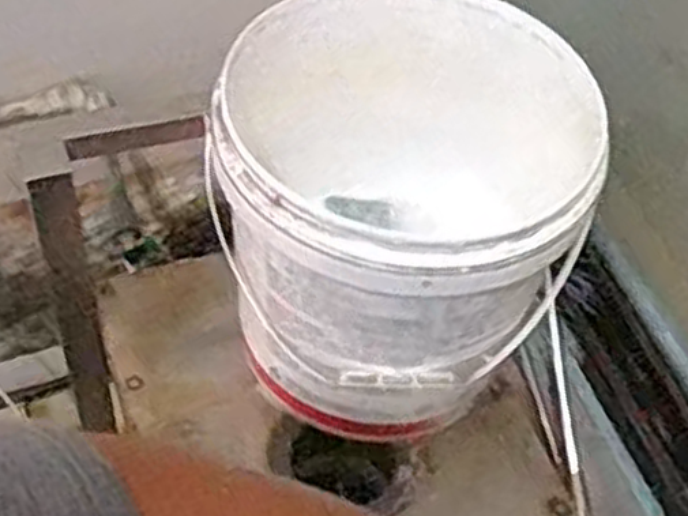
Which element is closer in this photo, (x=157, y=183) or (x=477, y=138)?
(x=477, y=138)

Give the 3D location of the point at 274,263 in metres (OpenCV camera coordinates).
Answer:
(-0.053, 0.004, 0.765)

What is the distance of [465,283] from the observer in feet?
2.367

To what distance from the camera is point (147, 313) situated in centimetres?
101.5

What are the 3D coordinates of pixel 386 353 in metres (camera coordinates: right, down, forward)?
(0.034, 0.076, 0.789)

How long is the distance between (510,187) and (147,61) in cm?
55.7

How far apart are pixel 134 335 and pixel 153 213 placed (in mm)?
483

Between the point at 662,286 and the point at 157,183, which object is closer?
the point at 662,286

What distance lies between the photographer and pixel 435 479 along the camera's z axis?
0.938 metres

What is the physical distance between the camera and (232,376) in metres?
0.966

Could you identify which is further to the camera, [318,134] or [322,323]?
[318,134]

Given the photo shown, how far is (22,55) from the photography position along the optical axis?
48.26 inches

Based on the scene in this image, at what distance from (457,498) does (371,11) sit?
450 mm

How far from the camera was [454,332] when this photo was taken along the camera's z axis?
2.582 ft

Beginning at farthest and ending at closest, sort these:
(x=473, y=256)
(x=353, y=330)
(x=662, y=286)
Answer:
1. (x=662, y=286)
2. (x=353, y=330)
3. (x=473, y=256)

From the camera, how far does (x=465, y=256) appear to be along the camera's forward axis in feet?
2.298

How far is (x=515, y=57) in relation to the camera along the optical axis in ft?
2.953

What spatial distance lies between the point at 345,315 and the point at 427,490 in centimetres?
25.4

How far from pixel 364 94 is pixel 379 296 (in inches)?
9.90

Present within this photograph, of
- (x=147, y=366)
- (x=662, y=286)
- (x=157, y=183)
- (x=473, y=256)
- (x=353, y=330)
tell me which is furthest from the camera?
(x=157, y=183)

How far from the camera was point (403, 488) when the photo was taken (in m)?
0.928

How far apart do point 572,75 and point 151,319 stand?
1.563 ft

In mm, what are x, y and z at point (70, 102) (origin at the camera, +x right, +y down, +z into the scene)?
(-351, -199, 1296)
